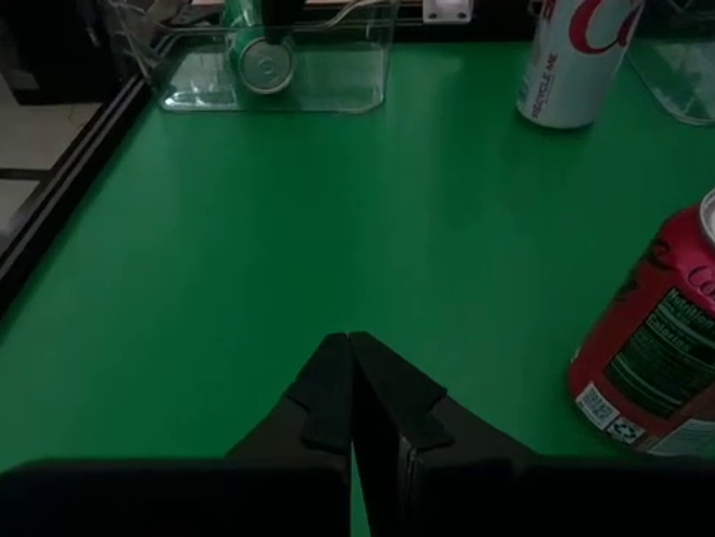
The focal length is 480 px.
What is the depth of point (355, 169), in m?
0.40
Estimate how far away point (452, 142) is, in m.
0.41
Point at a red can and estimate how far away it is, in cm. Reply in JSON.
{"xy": [671, 367], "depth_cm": 18.4}
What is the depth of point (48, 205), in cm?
38.5
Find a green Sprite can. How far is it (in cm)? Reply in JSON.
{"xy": [259, 58], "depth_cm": 43.5}
